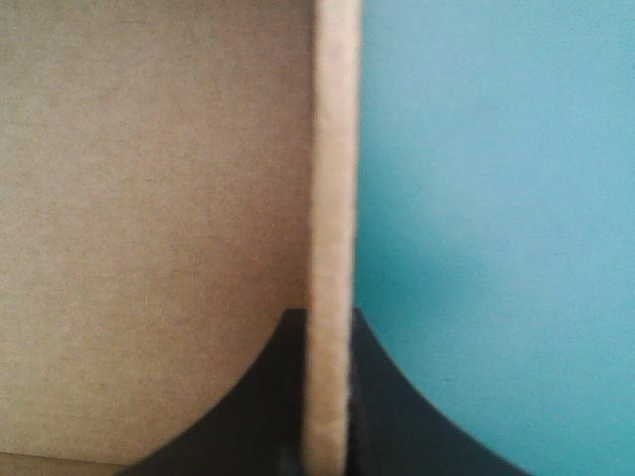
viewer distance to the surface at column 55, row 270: 149 millimeters
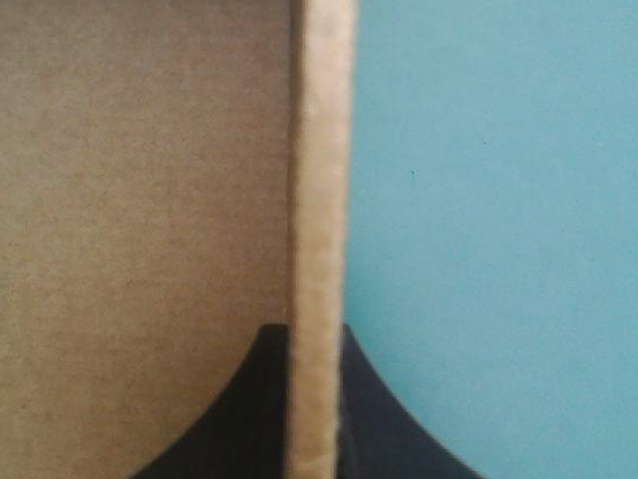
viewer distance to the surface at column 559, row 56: 418 millimeters
